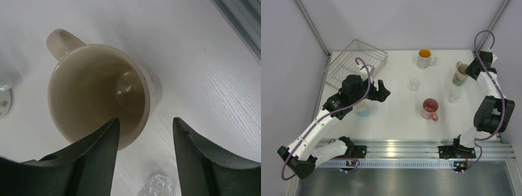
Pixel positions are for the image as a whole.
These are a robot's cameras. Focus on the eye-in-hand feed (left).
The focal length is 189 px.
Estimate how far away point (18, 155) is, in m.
0.349
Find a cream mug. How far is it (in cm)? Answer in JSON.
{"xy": [92, 92], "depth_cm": 21.8}
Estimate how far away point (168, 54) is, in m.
0.278
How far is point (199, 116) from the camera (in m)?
0.277
